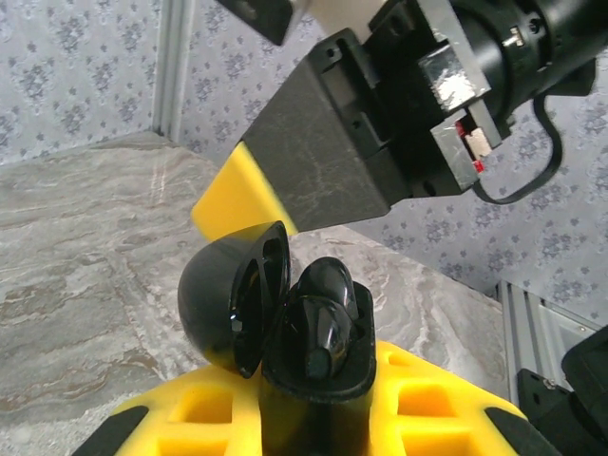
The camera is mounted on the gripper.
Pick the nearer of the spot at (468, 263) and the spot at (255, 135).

The spot at (255, 135) is in front.

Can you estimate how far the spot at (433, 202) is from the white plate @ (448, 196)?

I'd need a view that shows the white plate, and this one doesn't.

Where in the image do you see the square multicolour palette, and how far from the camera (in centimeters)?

I'd need a view that shows the square multicolour palette, and this one doesn't.

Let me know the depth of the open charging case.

Approximately 5.9 centimeters.

